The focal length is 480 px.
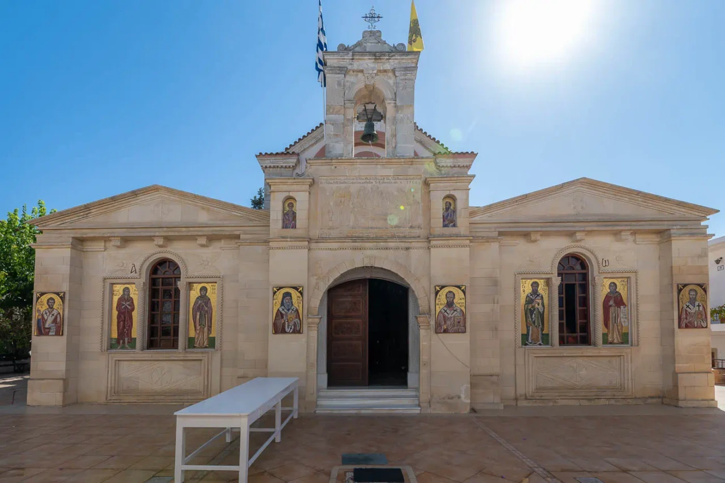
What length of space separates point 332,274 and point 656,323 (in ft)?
27.7

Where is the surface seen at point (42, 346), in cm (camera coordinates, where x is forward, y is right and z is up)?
(1233, -815, -267)

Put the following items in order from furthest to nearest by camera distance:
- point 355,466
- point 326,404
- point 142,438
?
1. point 326,404
2. point 142,438
3. point 355,466

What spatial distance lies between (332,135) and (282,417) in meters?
6.83

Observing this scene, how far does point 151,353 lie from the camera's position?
12523mm

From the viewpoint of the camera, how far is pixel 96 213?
1273 centimetres

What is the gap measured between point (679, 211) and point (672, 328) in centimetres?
300

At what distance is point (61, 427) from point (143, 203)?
561 centimetres

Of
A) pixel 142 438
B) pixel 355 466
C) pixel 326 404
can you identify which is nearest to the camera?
pixel 355 466

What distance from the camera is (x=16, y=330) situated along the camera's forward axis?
2127 cm

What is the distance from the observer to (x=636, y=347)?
1239cm

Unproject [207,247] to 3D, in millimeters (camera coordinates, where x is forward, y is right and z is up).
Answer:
(12859, -4111, -165)

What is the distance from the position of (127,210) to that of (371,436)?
28.3 ft

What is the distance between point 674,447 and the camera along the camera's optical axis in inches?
335

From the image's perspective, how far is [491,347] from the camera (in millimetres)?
11945

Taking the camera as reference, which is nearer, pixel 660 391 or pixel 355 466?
pixel 355 466

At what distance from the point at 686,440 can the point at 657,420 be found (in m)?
1.65

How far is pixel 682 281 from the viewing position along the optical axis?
40.1ft

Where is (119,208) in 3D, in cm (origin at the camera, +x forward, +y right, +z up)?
(1280, -641, 88)

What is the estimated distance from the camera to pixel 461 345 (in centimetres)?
1133

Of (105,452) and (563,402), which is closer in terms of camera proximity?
(105,452)

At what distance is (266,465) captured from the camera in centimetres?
748
